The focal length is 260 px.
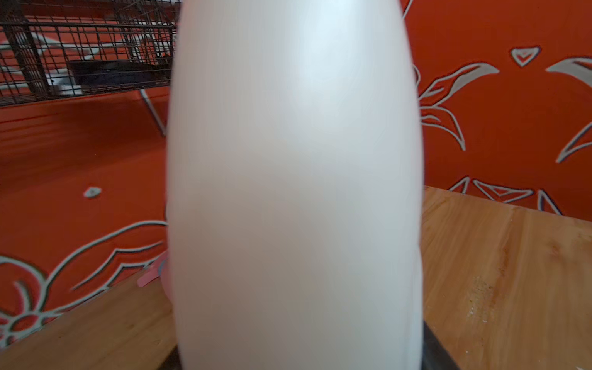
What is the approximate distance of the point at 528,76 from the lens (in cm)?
43.9

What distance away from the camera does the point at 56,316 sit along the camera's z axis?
0.413 meters

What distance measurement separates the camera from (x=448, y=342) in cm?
27.2

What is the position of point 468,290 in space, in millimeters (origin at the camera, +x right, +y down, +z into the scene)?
(219, 124, 321)

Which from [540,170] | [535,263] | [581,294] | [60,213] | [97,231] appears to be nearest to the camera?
[581,294]

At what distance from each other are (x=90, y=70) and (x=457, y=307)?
0.474 meters

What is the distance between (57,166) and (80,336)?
8.19 inches

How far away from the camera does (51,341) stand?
0.354m

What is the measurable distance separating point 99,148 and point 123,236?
0.451 feet

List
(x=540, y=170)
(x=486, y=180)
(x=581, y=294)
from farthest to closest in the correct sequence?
(x=486, y=180) > (x=540, y=170) > (x=581, y=294)

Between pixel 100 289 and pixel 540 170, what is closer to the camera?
pixel 100 289

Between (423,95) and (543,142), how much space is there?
0.245m

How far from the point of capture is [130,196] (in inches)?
17.68

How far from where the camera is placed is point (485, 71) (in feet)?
1.583

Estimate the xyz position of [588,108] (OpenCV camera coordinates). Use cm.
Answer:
(50.7, -12.4, 40.1)

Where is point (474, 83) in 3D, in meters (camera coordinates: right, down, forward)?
(0.374, -0.199, 0.503)

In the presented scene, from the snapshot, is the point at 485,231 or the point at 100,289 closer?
the point at 485,231

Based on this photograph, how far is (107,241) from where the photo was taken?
0.440 meters

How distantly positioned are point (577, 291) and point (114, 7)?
0.689 m

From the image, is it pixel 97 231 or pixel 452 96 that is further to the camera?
pixel 452 96

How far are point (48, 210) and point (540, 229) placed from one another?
2.399 ft

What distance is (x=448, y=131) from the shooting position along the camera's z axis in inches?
22.51

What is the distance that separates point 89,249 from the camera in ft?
1.393
